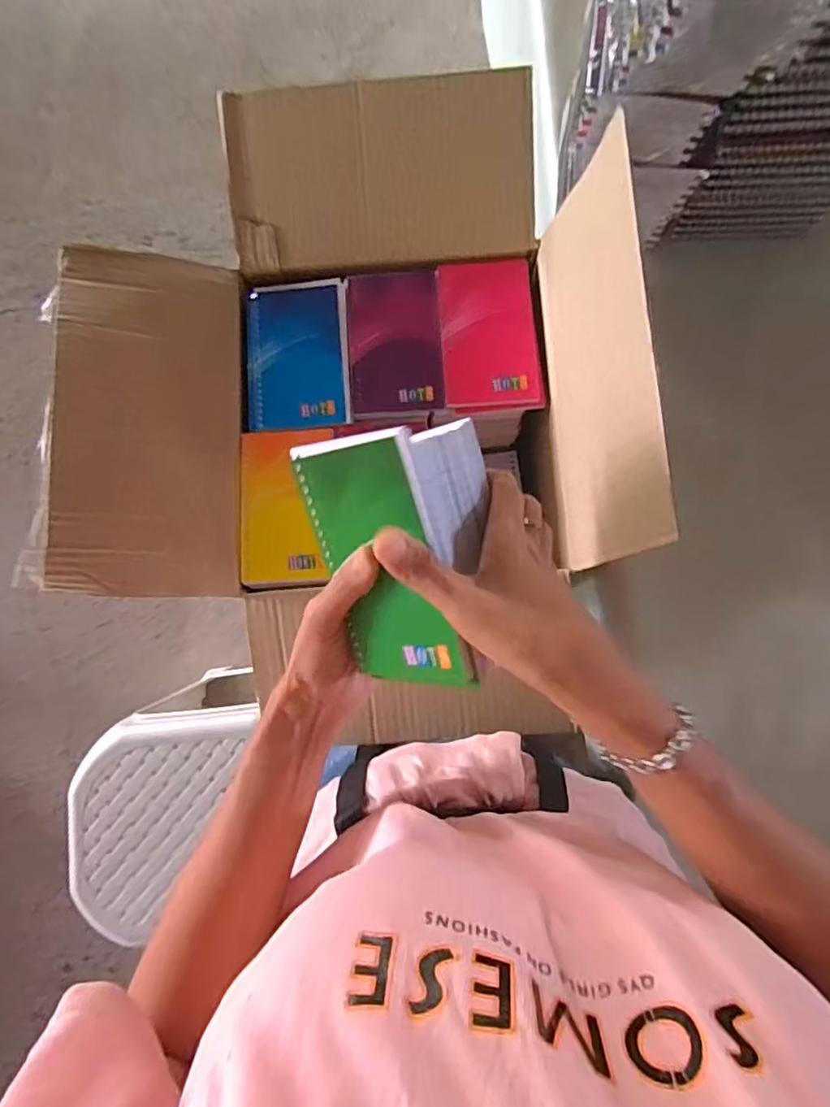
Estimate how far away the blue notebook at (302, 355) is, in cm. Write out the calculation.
Edge pixels: (294, 284), (294, 430)
Actual size ≈ 13.1 cm
Size in pixels = 430 − 284 = 146 px
Focal length ≈ 600 px
Depth = focal length × actual size / size in pixels = 600 × 13.1 / 146 = 53.8 cm
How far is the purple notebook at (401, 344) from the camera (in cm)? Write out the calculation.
Edge pixels: (387, 272), (397, 415)
Actual size ≈ 13.0 cm
Size in pixels = √((397 − 387)² + (415 − 272)²) = 143 px
Depth = focal length × actual size / size in pixels = 600 × 13.0 / 143 = 54.5 cm
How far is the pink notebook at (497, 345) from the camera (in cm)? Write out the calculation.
Edge pixels: (483, 262), (496, 411)
Actual size ≈ 13.6 cm
Size in pixels = √((496 − 483)² + (411 − 262)²) = 150 px
Depth = focal length × actual size / size in pixels = 600 × 13.6 / 150 = 54.4 cm
